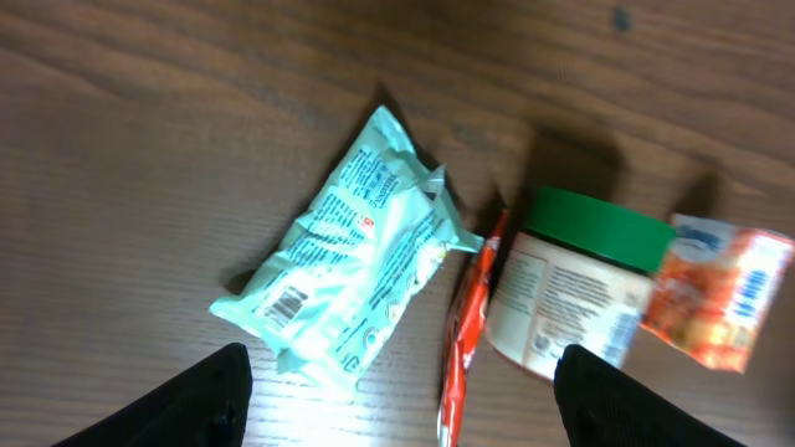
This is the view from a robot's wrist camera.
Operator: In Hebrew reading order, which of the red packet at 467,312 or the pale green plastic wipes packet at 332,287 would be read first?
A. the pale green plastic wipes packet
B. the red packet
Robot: B. the red packet
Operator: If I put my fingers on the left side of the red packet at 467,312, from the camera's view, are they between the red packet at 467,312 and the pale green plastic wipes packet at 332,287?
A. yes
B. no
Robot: A. yes
